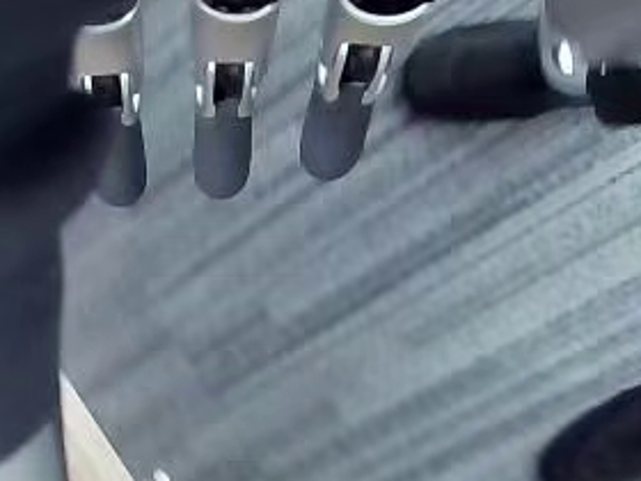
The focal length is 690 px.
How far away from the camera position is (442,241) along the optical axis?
60.6 cm

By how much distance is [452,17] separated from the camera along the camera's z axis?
1.936 ft

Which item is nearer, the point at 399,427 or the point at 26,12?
the point at 26,12

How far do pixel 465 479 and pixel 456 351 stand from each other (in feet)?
0.370

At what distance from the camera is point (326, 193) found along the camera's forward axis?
1.999 feet

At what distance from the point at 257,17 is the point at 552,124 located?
48.4 centimetres

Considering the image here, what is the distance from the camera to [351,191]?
1.994 ft

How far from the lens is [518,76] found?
557mm

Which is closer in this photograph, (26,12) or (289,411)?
(26,12)

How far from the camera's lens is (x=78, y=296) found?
24.87 inches

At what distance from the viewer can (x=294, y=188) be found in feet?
2.004

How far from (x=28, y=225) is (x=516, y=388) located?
59.9cm

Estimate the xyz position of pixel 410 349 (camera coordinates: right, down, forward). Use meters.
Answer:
(0.074, 0.093, 0.614)

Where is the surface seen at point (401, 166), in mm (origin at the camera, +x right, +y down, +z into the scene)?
(61, -57, 604)

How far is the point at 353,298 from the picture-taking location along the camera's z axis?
614mm

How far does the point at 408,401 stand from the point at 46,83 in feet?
1.944

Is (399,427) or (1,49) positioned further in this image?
(399,427)

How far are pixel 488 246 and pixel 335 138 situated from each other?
44.0 cm

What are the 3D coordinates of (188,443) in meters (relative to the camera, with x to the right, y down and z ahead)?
(-0.120, 0.192, 0.635)

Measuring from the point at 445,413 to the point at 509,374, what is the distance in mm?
59

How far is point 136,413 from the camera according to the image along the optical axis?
2.091 ft
